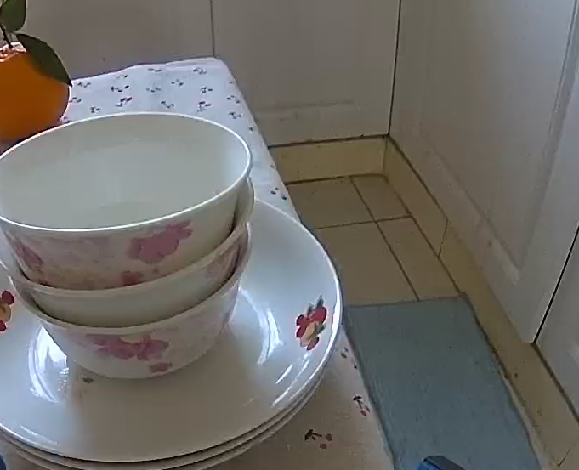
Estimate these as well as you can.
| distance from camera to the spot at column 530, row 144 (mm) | 859 |
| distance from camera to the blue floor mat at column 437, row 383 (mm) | 980 |
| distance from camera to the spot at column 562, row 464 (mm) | 828 |
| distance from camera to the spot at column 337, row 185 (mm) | 1413 |
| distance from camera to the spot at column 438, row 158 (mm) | 1181 |
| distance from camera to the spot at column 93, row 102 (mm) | 548 |
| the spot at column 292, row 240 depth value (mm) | 321 |
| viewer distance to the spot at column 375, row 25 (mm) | 1229 |
